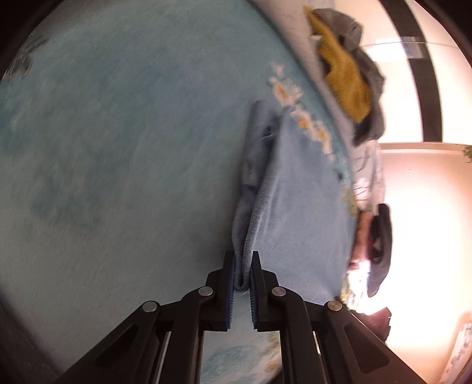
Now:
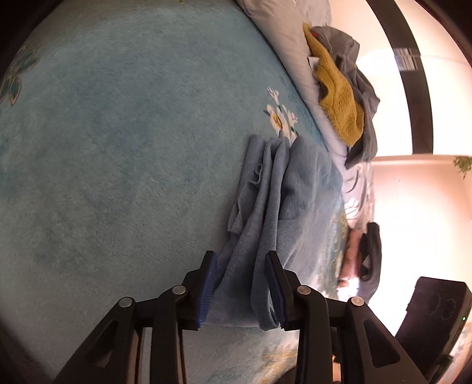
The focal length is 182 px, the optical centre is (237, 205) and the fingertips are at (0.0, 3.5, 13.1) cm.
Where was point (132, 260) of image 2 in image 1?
[128, 212]
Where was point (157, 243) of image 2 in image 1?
[156, 196]
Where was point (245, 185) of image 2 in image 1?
[257, 143]
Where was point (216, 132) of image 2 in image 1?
[218, 97]
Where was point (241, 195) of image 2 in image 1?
[253, 152]
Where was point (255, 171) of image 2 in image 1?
[265, 131]
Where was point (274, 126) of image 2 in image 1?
[277, 98]
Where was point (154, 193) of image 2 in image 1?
[154, 148]
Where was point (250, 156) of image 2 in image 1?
[258, 118]
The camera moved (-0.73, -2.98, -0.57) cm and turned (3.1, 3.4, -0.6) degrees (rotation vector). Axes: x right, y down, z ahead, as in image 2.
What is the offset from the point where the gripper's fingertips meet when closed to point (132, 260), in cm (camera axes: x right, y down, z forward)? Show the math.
Match in image 1: (128, 212)
Lens distortion: too large to triangulate
Estimated depth: about 11.3 cm
Right of the camera: about -7.8 cm
Down from the camera: about 4.1 cm
From the fingertips = (right, down, depth) - fingertips = (-7.8, 4.1, 11.3) - (0.0, 3.5, 13.1) = (-7.8, 0.6, -1.8) cm
Between the fingers? no
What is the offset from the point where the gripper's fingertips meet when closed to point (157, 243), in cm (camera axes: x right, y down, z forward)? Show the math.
Match in image 1: (156, 196)
Lens distortion: too large to triangulate
Estimated depth: about 12.9 cm
Right of the camera: about -6.2 cm
Down from the camera: about 3.0 cm
From the fingertips = (right, down, depth) - fingertips = (-6.2, 3.0, 12.9) - (0.0, 3.5, 13.1) = (-6.2, -0.5, -0.2) cm
Between the fingers? no
